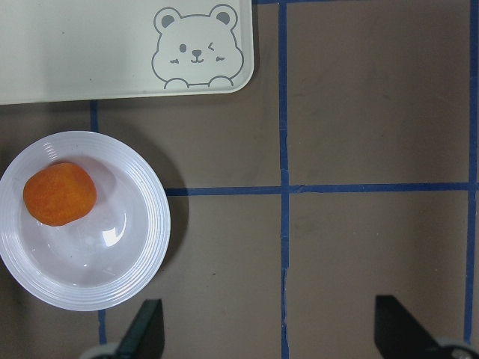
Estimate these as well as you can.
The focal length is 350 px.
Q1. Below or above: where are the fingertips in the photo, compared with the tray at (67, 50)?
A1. Below.

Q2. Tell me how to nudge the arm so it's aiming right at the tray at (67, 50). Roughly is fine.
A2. 23 centimeters to the left, 20 centimeters up.

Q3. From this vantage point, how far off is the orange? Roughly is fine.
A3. About 38 centimeters.

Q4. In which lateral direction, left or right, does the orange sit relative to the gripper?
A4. Left.

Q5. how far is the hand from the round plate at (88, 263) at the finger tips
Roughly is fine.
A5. About 36 centimeters.

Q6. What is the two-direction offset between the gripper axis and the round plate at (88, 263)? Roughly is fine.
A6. 21 centimeters to the left, 8 centimeters down.

